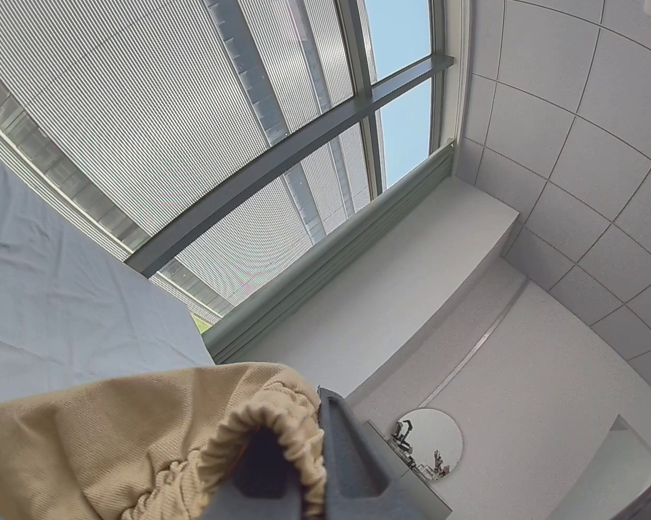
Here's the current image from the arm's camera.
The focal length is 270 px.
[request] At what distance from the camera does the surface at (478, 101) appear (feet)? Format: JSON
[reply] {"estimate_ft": 6.2}
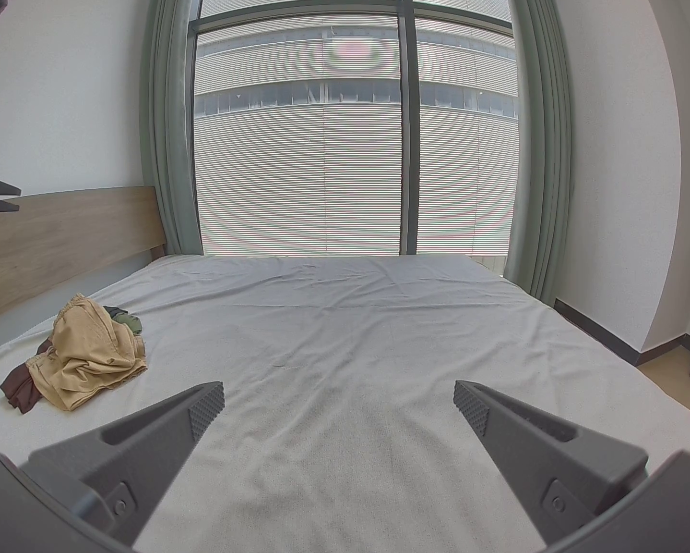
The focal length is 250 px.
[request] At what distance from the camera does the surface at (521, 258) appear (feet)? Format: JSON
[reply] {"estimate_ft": 4.6}
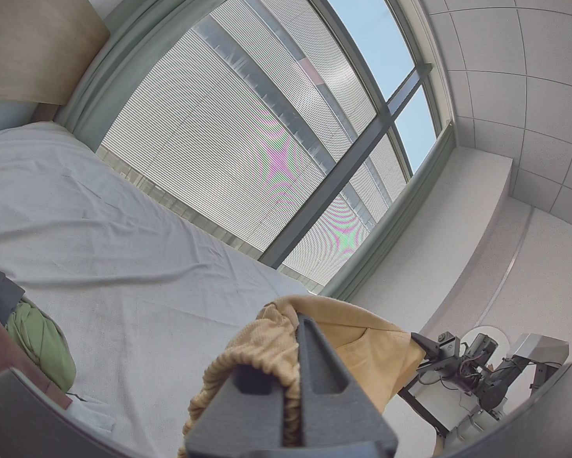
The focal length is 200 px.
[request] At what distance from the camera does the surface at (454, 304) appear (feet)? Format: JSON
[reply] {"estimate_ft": 6.6}
